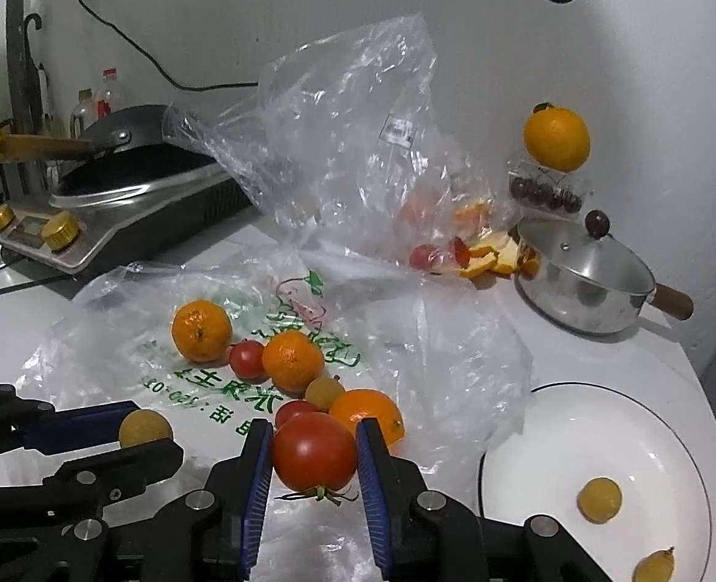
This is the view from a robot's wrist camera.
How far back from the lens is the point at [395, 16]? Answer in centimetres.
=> I'd say 50.2 cm.
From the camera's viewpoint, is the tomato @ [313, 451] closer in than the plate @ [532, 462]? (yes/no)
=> yes
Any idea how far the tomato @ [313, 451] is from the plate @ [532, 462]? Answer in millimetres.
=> I'd say 163 mm.
